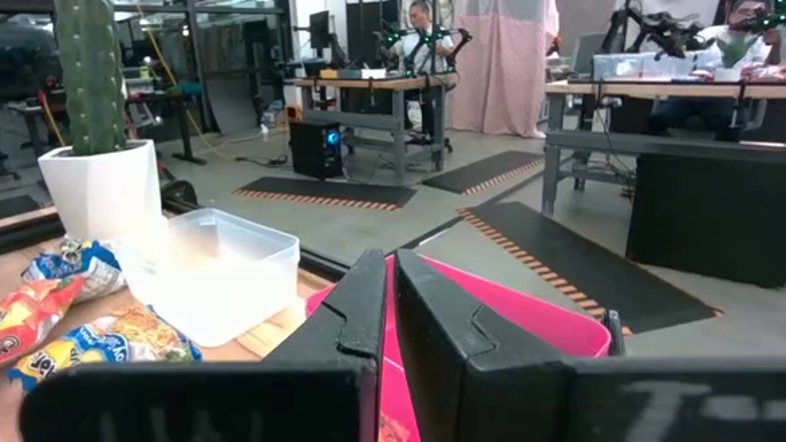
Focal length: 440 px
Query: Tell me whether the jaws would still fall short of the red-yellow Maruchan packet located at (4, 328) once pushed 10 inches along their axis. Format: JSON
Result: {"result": false}
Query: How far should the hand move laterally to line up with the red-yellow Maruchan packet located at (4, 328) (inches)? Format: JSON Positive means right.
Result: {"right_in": -11.7}
